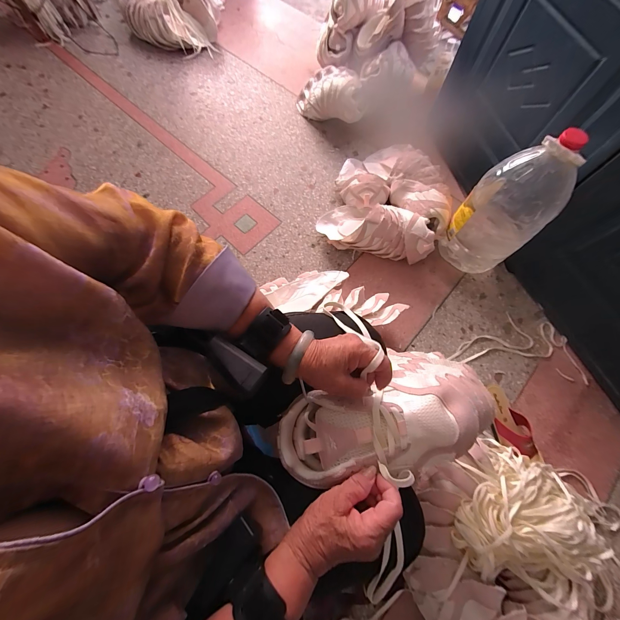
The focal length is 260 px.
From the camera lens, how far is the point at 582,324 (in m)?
0.801

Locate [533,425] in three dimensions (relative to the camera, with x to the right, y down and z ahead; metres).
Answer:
(0.642, 0.333, 0.761)

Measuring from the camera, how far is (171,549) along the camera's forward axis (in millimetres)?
232

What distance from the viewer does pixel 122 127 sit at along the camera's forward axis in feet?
3.599

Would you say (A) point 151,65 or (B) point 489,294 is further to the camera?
(A) point 151,65

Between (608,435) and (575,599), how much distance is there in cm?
45.0

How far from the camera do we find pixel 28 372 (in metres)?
0.156

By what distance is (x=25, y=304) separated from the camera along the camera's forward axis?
0.522 ft

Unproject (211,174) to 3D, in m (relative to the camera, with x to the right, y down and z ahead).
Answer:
(-0.387, -0.529, 1.036)

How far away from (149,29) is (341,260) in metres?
1.450

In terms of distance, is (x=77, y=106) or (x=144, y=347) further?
(x=77, y=106)

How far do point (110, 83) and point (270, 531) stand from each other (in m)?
1.782

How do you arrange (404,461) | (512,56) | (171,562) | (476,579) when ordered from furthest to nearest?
(512,56) > (476,579) > (404,461) > (171,562)

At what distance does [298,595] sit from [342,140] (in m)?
1.367

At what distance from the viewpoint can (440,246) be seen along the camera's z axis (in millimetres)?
926

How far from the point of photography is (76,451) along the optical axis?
0.511 feet

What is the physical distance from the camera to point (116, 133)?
43.42 inches

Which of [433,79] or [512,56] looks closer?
[512,56]

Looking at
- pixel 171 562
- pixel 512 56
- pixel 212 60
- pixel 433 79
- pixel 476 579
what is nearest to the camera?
pixel 171 562

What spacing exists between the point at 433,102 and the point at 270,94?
0.709 m

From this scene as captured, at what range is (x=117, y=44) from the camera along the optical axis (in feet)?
4.295

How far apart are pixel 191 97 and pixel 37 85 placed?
28.28 inches

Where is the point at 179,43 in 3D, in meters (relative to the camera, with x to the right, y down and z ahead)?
(-0.609, -1.242, 1.234)
